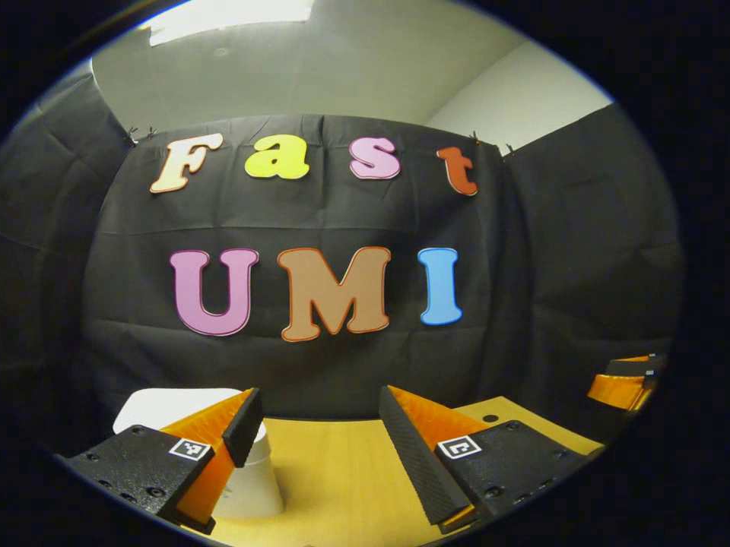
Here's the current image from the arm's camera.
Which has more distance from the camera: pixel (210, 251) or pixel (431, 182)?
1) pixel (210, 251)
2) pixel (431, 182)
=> 2)
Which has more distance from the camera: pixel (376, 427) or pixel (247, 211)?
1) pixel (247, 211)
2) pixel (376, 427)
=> 1)
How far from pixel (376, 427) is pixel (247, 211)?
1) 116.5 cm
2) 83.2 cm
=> 2)
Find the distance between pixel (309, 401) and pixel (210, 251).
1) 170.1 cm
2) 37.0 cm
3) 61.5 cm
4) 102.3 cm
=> 3)
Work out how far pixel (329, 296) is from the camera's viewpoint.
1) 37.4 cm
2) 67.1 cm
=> 2)
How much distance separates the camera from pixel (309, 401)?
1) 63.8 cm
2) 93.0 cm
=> 1)
